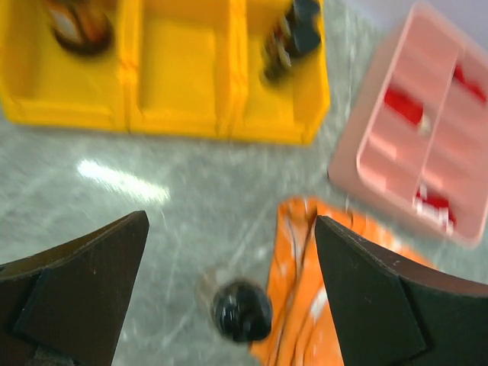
<question>How long is a straight line from the fingertips to the yellow tray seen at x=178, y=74?
A: 12.3 in B: 24.7 in C: 3.1 in D: 6.2 in</question>
<answer>A: 12.3 in</answer>
